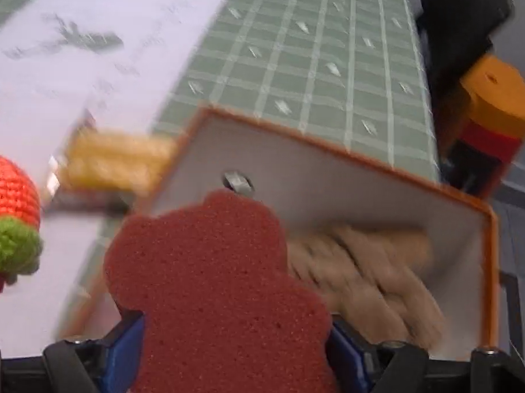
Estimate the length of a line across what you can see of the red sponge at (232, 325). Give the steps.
Real span ≈ 5.7 cm
Edge pixels: (144, 347), (323, 304)
Span in the image = √((323 - 144)² + (347 - 304)²) = 184 px
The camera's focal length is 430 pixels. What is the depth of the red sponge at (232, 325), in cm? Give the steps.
Distance = focal length · real span / span in the image = 430 · 5.7 / 184 = 13.3 cm
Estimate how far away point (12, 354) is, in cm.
27.6
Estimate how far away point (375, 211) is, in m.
0.288
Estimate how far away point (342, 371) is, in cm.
11.2
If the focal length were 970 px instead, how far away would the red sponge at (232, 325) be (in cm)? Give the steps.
Distance = focal length · real span / span in the image = 970 · 5.7 / 184 = 30.0 cm
